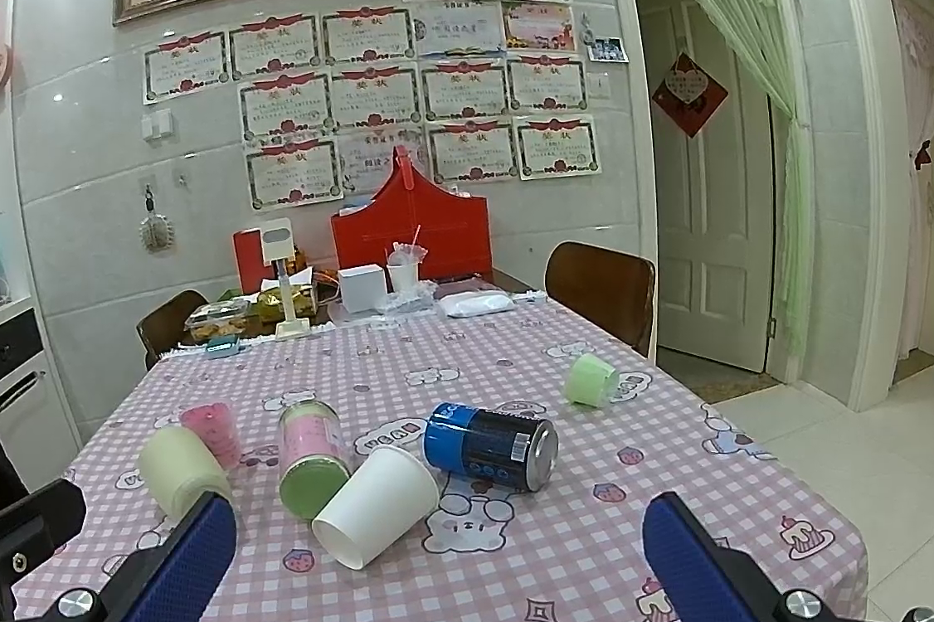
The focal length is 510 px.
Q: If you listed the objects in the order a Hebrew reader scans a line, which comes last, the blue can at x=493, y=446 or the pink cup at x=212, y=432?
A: the pink cup
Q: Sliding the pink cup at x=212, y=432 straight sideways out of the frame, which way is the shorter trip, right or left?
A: left
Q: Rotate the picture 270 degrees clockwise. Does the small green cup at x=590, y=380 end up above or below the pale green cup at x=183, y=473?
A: above
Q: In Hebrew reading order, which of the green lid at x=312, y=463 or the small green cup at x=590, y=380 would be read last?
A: the green lid
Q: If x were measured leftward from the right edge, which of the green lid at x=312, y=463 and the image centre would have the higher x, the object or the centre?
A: the object
